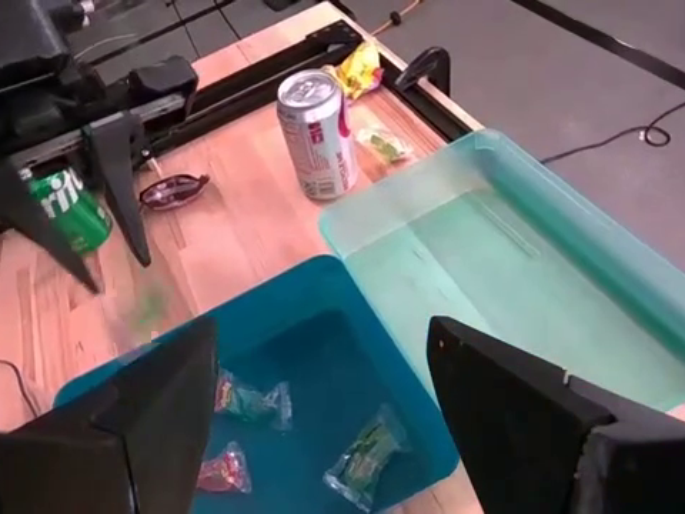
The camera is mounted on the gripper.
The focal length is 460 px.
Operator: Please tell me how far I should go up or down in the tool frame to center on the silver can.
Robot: up by 1.0 centimeters
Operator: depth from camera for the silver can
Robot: 42.6 centimeters
